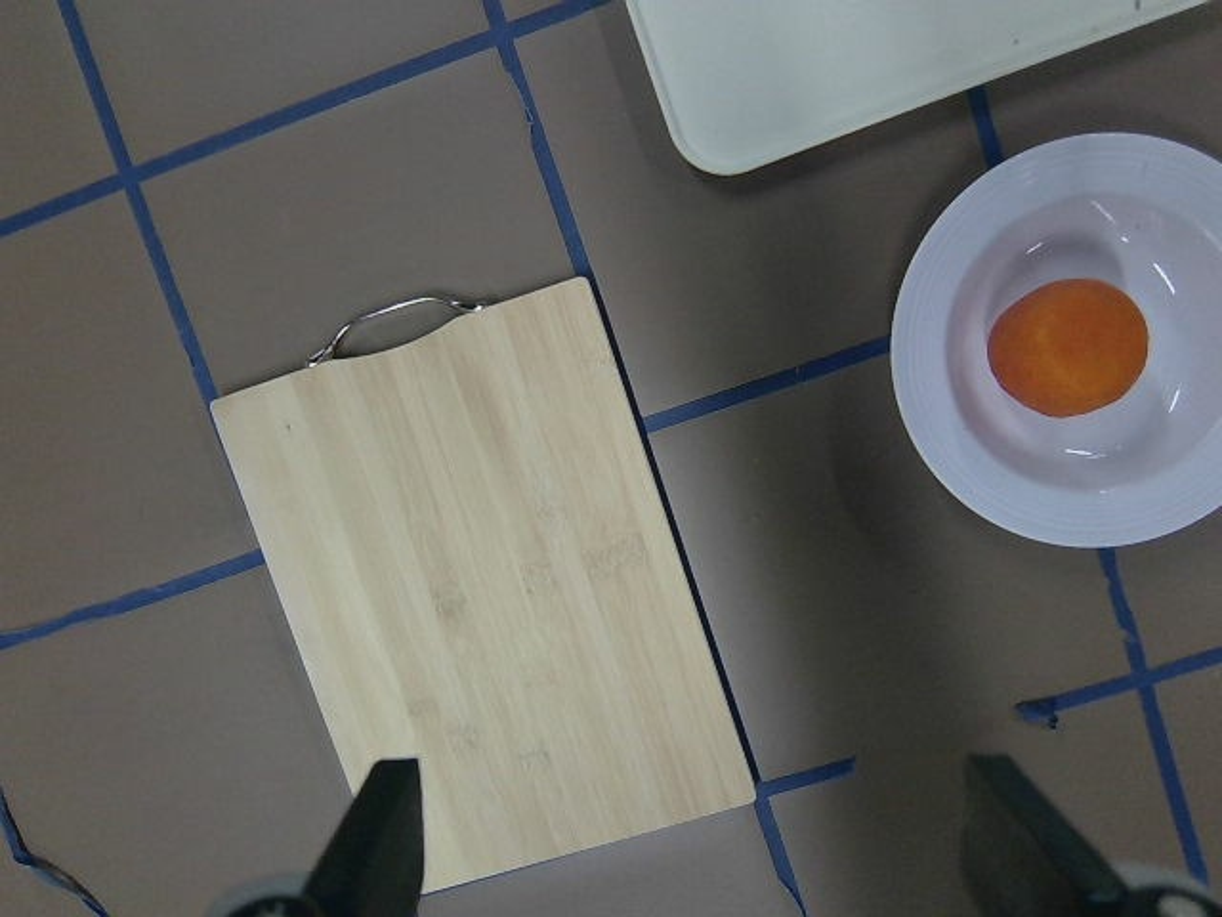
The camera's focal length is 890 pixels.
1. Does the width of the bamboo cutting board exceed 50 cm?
nope
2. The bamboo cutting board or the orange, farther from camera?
My answer is the bamboo cutting board.
